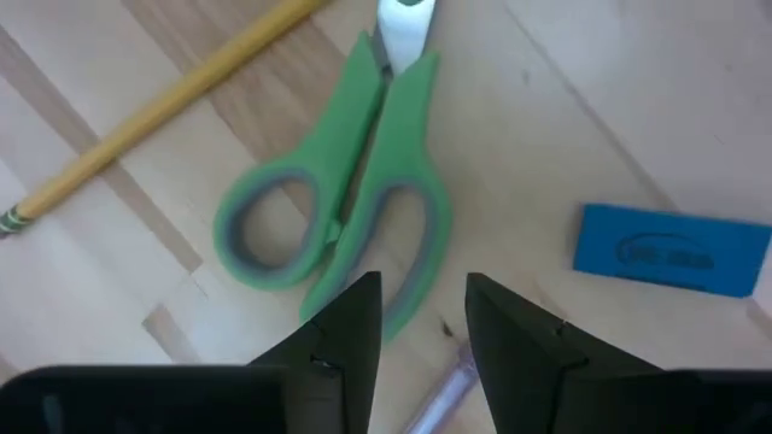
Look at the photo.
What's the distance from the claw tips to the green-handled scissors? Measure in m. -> approximately 0.039 metres
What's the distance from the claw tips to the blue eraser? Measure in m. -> approximately 0.069 metres
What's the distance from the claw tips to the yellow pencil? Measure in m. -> approximately 0.112 metres
